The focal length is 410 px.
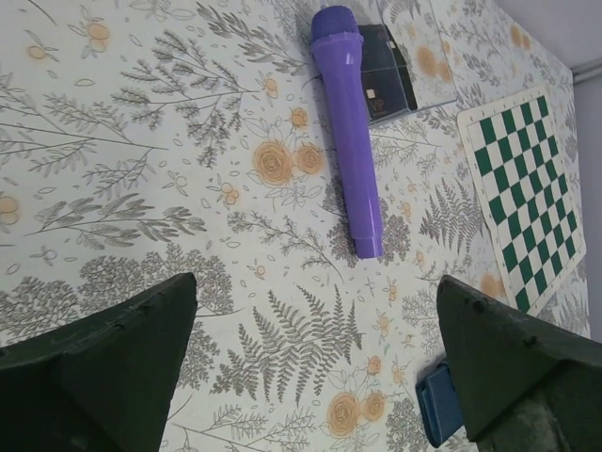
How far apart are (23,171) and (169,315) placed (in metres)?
0.186

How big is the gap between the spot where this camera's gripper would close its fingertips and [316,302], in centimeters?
22.3

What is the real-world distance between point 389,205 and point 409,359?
168 millimetres

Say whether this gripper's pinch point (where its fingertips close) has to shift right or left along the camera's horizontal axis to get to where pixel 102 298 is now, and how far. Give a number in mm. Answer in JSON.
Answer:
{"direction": "left", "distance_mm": 132}

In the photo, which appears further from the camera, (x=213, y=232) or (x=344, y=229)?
(x=344, y=229)

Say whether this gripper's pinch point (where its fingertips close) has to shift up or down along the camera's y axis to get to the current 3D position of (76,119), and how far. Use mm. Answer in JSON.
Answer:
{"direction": "up", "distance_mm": 90}

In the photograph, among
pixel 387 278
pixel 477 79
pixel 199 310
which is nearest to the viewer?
pixel 199 310

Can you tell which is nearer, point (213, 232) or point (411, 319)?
point (213, 232)

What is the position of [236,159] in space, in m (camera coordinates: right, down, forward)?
(-0.052, -0.054, 0.335)

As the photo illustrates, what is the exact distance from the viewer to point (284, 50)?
37.7 centimetres

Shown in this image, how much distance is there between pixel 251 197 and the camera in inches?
13.36

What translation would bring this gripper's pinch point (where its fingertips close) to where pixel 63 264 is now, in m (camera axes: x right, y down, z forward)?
(-0.151, 0.003, 0.106)

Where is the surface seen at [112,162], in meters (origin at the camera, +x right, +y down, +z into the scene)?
(-0.127, -0.043, 0.278)

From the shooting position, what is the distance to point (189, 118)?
315 millimetres

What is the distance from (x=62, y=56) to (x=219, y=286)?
0.614 ft

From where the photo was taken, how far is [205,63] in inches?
12.91

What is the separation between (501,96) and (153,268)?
58.9 cm

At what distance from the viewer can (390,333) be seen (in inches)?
16.51

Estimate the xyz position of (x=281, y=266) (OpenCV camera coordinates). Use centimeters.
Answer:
(-1.6, 3.4, 34.9)

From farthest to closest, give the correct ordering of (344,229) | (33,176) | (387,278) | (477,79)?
1. (477,79)
2. (387,278)
3. (344,229)
4. (33,176)

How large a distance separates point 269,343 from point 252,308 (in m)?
0.033

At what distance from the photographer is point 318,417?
35.4 cm

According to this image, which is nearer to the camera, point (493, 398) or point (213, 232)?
point (493, 398)

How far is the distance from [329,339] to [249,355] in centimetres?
8.3

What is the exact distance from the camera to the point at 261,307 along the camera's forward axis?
1.094 ft

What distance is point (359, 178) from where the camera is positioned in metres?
0.376

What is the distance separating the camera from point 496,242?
565mm
